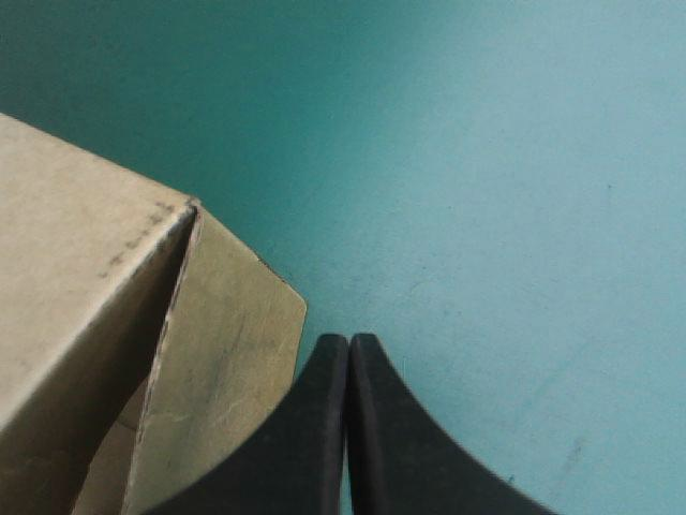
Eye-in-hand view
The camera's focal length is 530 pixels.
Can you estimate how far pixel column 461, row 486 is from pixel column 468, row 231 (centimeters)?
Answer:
It's about 25.9 centimeters.
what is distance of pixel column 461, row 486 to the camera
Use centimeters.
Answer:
Its depth is about 6.5 centimeters.
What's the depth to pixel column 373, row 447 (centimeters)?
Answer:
About 7.6 centimeters.
